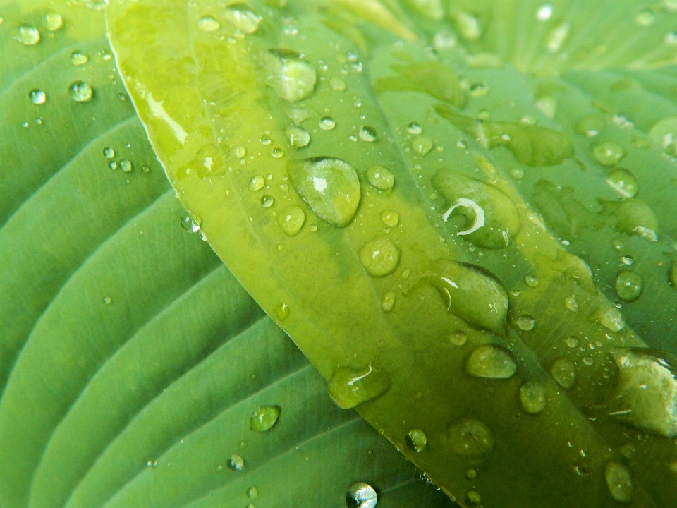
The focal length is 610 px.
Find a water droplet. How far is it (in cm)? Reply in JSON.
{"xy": [327, 188], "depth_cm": 7.4}
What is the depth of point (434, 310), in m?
0.069
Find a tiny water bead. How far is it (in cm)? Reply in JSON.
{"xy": [491, 363], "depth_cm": 6.9}
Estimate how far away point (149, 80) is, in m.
0.076
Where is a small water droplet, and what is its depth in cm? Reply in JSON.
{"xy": [380, 257], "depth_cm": 7.1}
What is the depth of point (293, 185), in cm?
7.3
